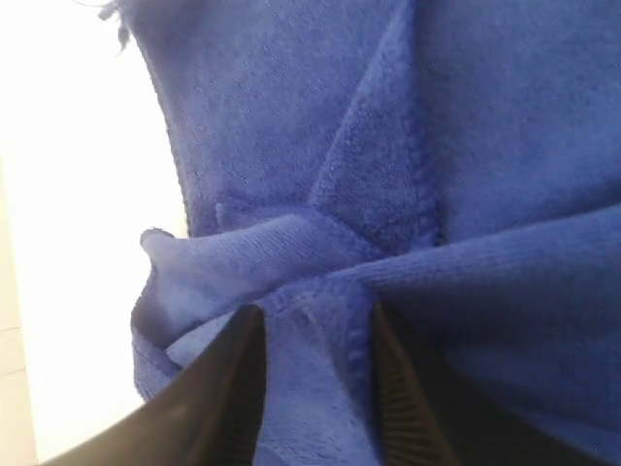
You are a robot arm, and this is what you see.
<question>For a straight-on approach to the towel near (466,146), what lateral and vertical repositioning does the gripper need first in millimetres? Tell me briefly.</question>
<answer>Roughly 37 mm right and 45 mm up.</answer>
